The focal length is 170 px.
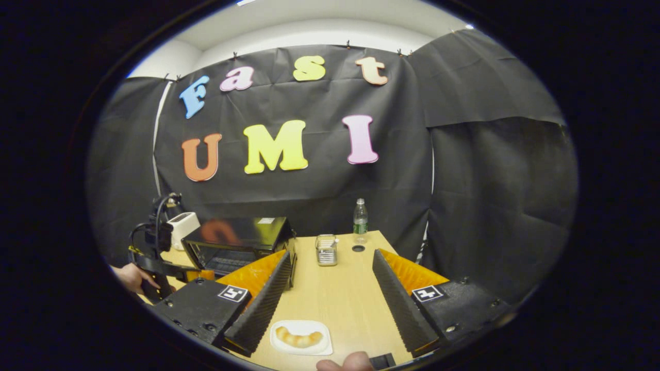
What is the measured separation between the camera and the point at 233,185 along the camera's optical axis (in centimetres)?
82.3

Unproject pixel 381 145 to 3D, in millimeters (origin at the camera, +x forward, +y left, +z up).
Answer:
(884, -293, 283)

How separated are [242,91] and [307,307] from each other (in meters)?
1.22

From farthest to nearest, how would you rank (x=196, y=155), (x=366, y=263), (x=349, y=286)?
1. (x=196, y=155)
2. (x=366, y=263)
3. (x=349, y=286)

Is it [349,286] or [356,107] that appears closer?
[349,286]

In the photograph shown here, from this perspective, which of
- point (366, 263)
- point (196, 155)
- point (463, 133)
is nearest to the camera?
point (366, 263)

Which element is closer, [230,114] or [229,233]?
[229,233]

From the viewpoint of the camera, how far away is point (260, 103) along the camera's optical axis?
787 mm

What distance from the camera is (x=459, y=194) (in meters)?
0.69

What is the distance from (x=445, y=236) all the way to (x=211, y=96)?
177.1 centimetres

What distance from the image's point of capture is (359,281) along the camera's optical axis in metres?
0.44

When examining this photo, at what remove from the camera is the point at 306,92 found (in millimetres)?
815

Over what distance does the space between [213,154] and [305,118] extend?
0.59m

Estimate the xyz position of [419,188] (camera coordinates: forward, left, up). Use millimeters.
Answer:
(922, -557, 2)

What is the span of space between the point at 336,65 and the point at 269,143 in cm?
75.2

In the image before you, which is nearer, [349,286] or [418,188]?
[349,286]

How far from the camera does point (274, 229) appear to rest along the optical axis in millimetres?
483

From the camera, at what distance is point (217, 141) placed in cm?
76.0

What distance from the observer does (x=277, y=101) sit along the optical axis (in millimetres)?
805

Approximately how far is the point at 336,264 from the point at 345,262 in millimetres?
32

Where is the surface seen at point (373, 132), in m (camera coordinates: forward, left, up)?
(0.864, -0.241, 0.366)

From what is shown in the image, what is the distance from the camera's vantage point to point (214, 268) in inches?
15.64

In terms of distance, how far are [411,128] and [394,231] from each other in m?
0.74
